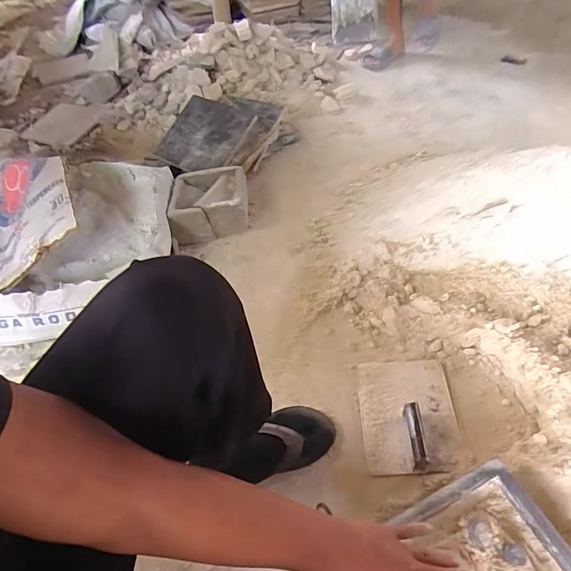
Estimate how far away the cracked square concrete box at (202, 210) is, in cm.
113.0
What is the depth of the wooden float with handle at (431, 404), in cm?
73.9
